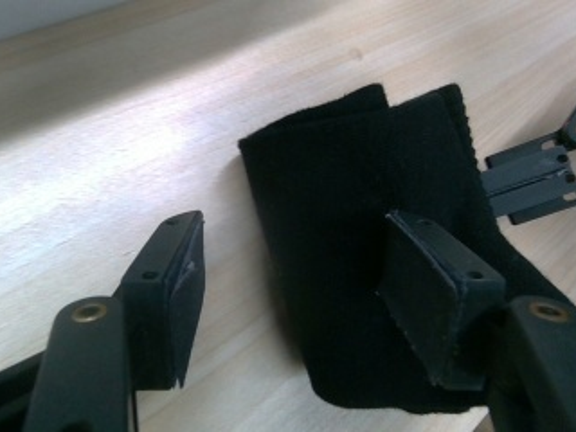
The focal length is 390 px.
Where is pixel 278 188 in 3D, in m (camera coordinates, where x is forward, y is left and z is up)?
(0.098, 0.003, 0.007)

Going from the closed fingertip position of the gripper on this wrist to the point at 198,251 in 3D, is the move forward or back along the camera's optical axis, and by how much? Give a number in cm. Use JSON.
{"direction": "back", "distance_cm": 2.2}

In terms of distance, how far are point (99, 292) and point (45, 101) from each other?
5.9 cm

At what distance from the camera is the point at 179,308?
0.074m

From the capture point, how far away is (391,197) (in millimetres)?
95

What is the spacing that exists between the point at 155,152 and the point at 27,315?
6.0cm

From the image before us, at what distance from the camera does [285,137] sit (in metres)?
0.095

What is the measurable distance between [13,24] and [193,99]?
0.054 metres

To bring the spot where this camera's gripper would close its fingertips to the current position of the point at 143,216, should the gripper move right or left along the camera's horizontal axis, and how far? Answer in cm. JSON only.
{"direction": "left", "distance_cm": 4.6}

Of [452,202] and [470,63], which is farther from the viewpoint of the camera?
[470,63]

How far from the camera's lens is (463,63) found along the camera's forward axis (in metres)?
0.192

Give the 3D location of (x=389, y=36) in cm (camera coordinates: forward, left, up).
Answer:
(17.4, -4.4, 7.9)

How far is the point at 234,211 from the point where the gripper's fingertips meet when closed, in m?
0.027

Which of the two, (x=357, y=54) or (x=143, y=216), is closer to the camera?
(x=143, y=216)

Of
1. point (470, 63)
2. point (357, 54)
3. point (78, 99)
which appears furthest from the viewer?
point (470, 63)

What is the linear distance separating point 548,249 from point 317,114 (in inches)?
6.19

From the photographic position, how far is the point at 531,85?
0.211 meters

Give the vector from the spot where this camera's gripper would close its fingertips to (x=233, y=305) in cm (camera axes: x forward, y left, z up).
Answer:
(1.1, 1.9, -2.2)

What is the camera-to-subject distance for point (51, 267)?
0.340ft

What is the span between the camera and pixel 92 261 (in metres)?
0.109

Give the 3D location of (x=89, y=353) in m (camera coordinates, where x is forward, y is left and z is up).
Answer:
(0.056, 0.030, -0.021)

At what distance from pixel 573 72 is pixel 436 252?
21.8 cm

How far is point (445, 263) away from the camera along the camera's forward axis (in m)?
0.073

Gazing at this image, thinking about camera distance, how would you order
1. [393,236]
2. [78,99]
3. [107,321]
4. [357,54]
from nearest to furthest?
[107,321] < [393,236] < [78,99] < [357,54]

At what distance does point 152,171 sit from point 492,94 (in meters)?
0.167

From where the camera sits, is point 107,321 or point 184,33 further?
point 184,33

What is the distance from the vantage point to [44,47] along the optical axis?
11.2 centimetres
